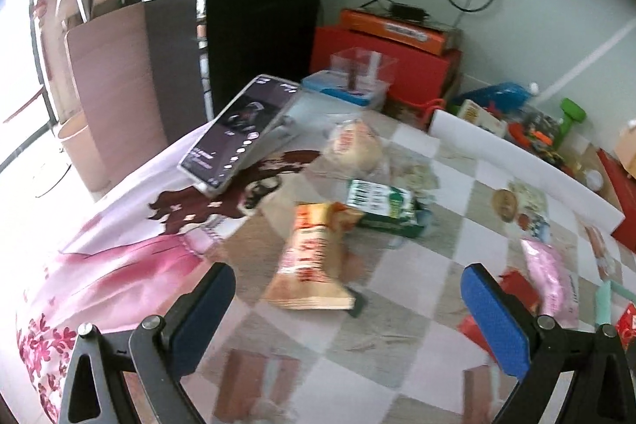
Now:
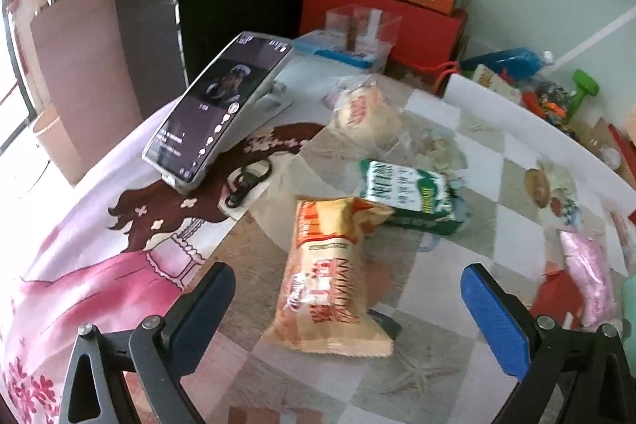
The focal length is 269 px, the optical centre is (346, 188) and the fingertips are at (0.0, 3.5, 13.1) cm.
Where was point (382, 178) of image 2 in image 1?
[361, 192]
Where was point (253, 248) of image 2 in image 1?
[262, 236]
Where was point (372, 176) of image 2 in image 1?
[353, 190]
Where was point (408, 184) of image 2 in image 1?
[381, 196]
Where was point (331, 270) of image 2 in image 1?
[314, 246]
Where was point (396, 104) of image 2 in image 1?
[382, 136]
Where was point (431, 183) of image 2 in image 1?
[399, 197]
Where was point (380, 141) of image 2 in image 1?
[363, 166]
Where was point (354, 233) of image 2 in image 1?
[334, 226]
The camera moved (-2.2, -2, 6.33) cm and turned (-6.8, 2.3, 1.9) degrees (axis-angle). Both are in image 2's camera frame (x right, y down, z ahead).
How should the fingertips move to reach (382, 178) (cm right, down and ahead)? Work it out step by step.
Match in image 1: (361, 192)
Lens distortion: small
Corrected for the turn = (361, 192) rotated by (6.8, -2.3, -1.9) degrees = (350, 160)
Parallax in x = 350 - 382 = -32 px
Pixels from centre = 350 - 346 = 4 px
Depth = (focal length * move right - pixels from centre * move ahead) / parallax = (269 * (-2.2) - 4 * 6.33) / (-32) = (-591.8 - 25.32) / (-32) = -617.12 / (-32) = 19.3 cm
Right of the camera = (x - centre x) * depth / focal length = (382 - 346) * 19.3 / 269 = 2.6 cm
Down from the camera = (y - centre y) * depth / focal length = (178 - 188) * 19.3 / 269 = -0.7 cm
From the fingertips = (right, down, depth) - fingertips = (2.6, -0.7, 19.3) - (0.0, 3.5, 13.1) = (2.6, -4.2, 6.2) cm
Between the fingers? no
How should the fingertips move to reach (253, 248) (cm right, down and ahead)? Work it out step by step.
Match in image 1: (262, 236)
Lens distortion: small
Corrected for the turn = (262, 236) rotated by (6.8, -2.3, -1.9) degrees = (252, 207)
Parallax in y = 207 - 248 = -41 px
Pixels from centre = 207 - 188 = 19 px
Depth = (focal length * move down - pixels from centre * move ahead) / parallax = (269 * (-2) - 19 * 6.33) / (-41) = (-538 - 120.27) / (-41) = -658.27 / (-41) = 16.1 cm
Right of the camera ~ -5.8 cm
Down from the camera ~ 3.8 cm
From the fingertips = (right, down, depth) - fingertips = (-5.8, 3.8, 16.1) - (0.0, 3.5, 13.1) = (-5.8, 0.3, 3.0) cm
Between the fingers? no
